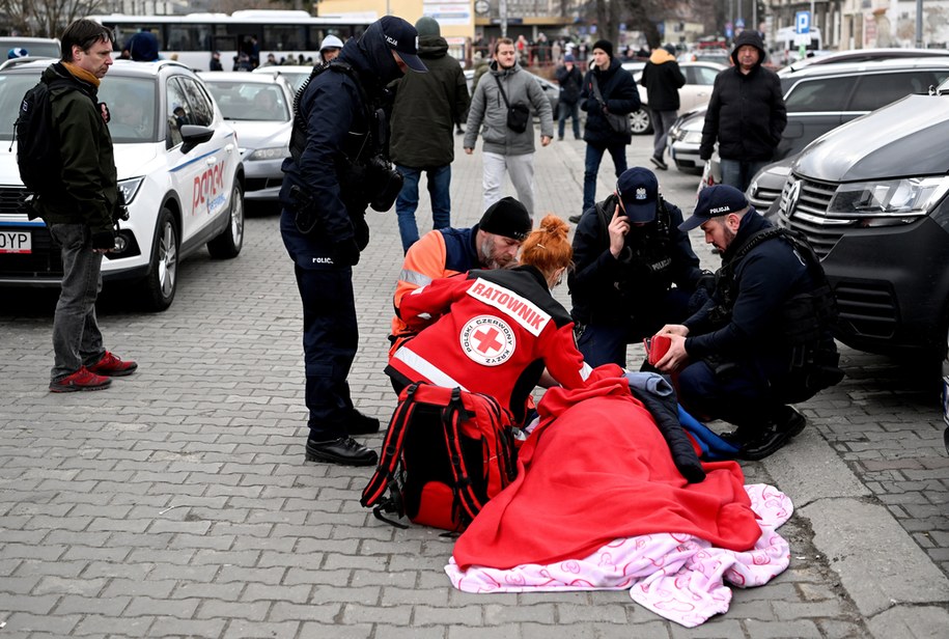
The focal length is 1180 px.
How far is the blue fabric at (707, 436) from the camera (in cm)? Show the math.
Edge pixels: (677, 409), (737, 455)
Physical size ≈ 34.4 cm
Size in the image = √((737 − 677)² + (455 − 409)²) = 76 px
Depth = focal length × physical size ÷ size in the image = 1180 × 34.4 ÷ 76 = 534.1 cm
